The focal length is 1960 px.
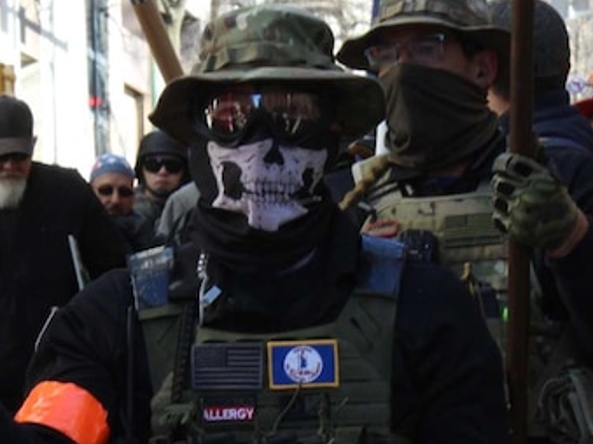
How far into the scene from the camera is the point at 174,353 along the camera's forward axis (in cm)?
318

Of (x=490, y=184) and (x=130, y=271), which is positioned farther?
(x=490, y=184)

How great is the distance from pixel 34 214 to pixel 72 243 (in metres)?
0.19

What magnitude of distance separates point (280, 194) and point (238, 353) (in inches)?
12.3

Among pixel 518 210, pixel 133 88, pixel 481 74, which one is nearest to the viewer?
pixel 518 210

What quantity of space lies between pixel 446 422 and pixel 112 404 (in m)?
0.56

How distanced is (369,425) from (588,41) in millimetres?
54728

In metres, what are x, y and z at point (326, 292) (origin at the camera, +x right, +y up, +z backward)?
(0.05, -0.12, -3.23)

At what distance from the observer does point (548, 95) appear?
472 cm

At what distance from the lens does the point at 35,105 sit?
30.8m

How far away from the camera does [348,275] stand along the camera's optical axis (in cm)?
323

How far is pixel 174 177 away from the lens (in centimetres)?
975

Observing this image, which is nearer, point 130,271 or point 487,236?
point 130,271

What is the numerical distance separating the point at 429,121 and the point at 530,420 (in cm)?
72

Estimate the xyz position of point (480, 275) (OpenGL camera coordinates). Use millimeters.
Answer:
(393, -114, -4213)

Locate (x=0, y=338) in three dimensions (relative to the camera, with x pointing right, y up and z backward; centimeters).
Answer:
(-112, -44, -743)

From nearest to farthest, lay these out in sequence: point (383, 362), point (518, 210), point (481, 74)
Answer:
point (383, 362)
point (518, 210)
point (481, 74)

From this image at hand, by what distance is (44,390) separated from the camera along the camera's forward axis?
10.6 feet

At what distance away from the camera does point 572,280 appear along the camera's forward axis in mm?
3941

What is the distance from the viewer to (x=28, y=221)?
752cm

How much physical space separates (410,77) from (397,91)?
0.04m

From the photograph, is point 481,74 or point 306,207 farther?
point 481,74

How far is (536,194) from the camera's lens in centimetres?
378
